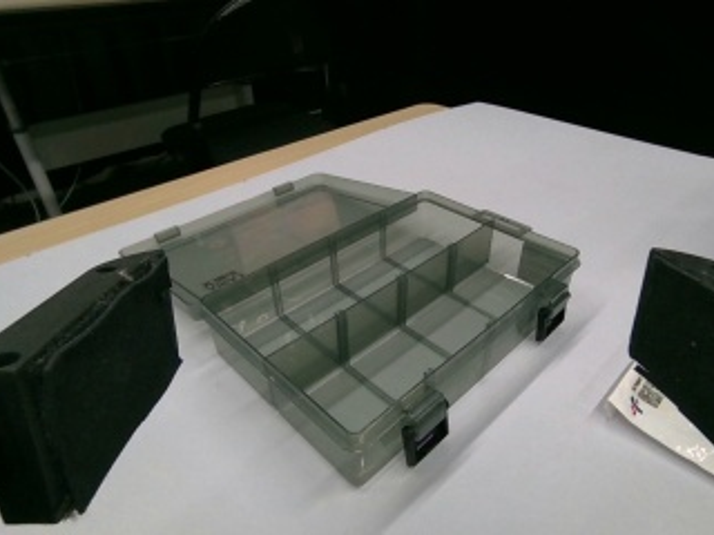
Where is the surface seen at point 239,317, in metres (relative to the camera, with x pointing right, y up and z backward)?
(-0.072, -0.031, -0.300)

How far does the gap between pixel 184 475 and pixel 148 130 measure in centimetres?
146.5

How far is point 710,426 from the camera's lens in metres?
0.072

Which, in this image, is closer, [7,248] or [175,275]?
[175,275]

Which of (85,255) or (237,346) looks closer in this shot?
(237,346)

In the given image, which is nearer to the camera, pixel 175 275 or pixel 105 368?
pixel 105 368

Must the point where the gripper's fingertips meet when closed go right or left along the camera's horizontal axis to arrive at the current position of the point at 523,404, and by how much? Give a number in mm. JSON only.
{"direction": "right", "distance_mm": 75}

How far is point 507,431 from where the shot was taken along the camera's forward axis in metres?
0.242

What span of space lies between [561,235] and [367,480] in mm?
270

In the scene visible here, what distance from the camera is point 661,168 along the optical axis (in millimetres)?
499

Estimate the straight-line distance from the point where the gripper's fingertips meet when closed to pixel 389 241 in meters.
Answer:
0.264

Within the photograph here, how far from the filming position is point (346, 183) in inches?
17.76

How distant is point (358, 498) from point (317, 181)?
1.044ft

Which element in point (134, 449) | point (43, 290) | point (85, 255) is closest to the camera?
point (134, 449)

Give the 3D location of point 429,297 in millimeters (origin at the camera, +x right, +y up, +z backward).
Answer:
(48, -20, -322)

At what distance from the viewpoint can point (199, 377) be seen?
0.279m

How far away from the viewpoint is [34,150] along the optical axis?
4.569 ft

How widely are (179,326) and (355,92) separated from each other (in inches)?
49.55

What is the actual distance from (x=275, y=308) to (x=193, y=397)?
0.076 m

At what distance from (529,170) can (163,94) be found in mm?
1331

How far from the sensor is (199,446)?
0.789 feet

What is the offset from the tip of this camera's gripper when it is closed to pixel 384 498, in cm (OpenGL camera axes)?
(-0.1, -10.1, -10.4)

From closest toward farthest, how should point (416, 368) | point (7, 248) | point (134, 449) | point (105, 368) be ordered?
1. point (105, 368)
2. point (134, 449)
3. point (416, 368)
4. point (7, 248)

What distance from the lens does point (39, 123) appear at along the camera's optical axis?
4.495 ft

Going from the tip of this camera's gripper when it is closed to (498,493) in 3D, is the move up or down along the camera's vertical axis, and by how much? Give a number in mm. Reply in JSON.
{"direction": "down", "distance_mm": 100}

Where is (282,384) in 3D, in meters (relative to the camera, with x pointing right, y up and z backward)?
(-0.035, -0.055, -0.228)

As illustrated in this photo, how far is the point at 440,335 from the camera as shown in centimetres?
30.1
